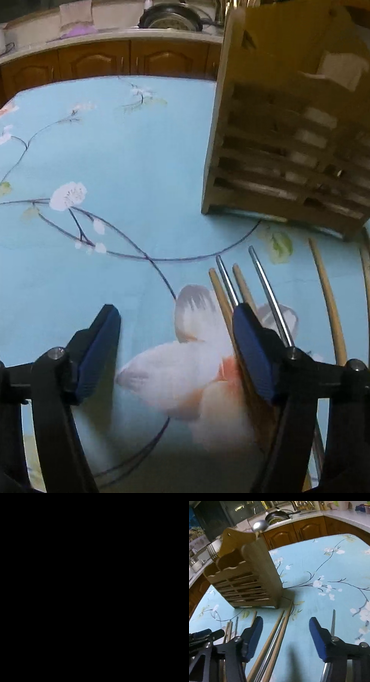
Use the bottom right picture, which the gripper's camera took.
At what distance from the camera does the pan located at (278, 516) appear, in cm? 100
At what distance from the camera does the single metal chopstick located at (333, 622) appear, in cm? 15
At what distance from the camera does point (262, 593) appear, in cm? 20
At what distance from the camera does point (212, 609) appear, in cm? 32
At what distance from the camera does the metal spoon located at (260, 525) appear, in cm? 17
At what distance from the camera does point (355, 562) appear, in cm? 22
